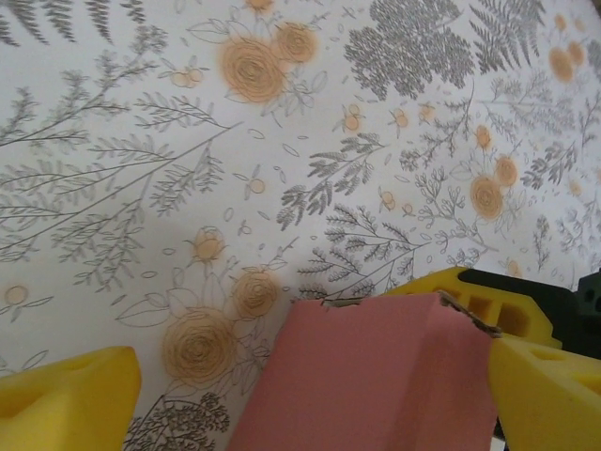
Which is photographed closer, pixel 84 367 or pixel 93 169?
pixel 84 367

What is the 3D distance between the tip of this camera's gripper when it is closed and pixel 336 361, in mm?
54

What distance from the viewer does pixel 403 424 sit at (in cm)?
10.1

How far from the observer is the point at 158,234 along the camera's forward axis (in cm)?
19.8

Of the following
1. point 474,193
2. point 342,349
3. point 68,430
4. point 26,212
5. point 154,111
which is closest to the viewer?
point 68,430

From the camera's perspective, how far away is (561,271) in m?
0.345

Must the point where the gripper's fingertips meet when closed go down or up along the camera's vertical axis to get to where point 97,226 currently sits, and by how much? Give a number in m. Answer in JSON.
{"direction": "up", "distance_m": 0.034}

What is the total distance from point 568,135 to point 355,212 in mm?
293

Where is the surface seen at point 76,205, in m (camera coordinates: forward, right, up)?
(0.184, -0.115, 0.011)

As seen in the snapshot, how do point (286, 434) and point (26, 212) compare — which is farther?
point (26, 212)

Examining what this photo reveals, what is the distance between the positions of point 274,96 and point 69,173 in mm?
129

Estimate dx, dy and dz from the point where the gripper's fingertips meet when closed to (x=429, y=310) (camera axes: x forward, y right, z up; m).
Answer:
(0.019, 0.037, 0.008)

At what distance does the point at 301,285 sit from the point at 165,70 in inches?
5.98

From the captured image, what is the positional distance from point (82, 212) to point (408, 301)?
0.163 meters

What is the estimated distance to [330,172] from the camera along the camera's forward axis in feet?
0.823

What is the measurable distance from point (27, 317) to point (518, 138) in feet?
1.317

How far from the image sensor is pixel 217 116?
0.223 meters

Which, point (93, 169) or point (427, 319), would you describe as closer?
point (427, 319)

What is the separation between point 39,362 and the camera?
16.7 centimetres

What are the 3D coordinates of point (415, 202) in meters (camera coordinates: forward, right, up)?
(0.280, 0.086, 0.018)

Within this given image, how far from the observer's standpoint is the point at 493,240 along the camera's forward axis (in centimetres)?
31.1

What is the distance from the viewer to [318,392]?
0.469 ft

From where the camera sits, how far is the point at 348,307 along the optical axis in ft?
0.523

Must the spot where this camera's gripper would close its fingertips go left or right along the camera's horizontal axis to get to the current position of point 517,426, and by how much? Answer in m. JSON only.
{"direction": "right", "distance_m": 0.046}

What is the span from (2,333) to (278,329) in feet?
0.438

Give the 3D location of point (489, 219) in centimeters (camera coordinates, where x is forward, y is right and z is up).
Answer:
(31.3, 16.0, 0.6)

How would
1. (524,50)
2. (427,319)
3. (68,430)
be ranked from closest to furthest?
(68,430) < (427,319) < (524,50)
